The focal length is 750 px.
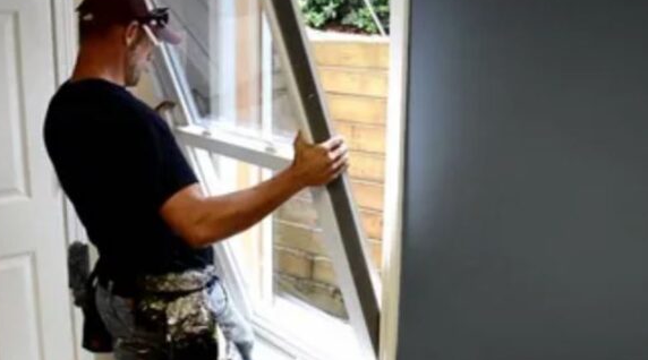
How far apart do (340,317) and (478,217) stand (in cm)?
84

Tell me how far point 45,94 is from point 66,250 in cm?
52

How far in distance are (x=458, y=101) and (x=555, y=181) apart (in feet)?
0.74

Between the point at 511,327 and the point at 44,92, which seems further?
the point at 44,92

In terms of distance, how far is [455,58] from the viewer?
1.27 meters

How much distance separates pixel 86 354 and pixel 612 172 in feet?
6.71

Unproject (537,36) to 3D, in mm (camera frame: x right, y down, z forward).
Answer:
(323, -217, 1140)

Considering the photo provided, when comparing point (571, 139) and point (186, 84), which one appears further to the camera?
point (186, 84)

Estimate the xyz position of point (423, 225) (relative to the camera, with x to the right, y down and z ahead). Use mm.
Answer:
(185, 86, 1404)

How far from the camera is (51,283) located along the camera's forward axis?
97.4 inches

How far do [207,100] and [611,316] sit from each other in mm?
1382

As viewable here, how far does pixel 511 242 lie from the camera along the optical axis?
124 cm

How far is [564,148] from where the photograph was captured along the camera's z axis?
3.71 ft

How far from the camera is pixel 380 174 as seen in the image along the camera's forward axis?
1622 millimetres

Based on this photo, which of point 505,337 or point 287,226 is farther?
point 287,226

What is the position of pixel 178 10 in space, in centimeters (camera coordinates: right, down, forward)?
(-42, -48, 214)

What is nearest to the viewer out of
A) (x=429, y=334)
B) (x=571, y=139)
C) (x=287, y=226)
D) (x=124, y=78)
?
(x=571, y=139)

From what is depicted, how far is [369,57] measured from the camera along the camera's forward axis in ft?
5.21

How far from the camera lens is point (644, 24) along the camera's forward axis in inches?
39.8

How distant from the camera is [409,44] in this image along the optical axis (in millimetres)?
1356

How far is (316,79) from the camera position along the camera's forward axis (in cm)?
161

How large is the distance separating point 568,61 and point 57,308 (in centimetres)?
197

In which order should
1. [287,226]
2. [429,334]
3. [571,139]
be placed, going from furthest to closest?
[287,226], [429,334], [571,139]
